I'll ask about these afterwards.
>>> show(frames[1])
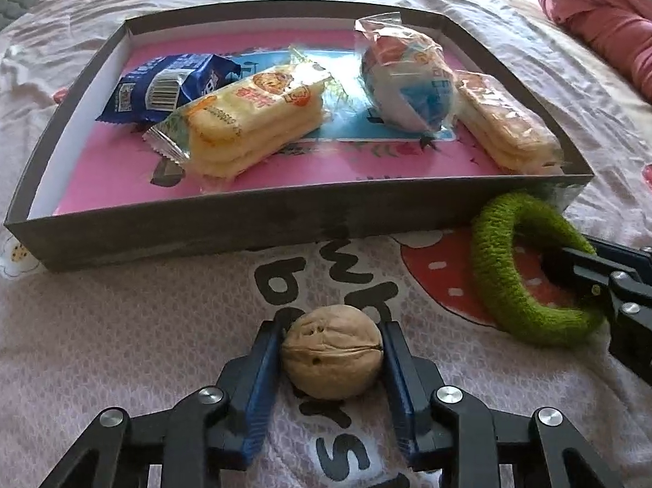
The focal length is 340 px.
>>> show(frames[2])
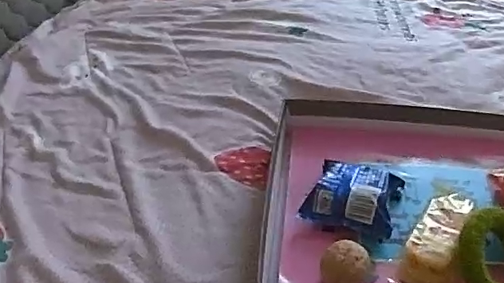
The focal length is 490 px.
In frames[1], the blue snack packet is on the left.
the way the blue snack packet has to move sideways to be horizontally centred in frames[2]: left.
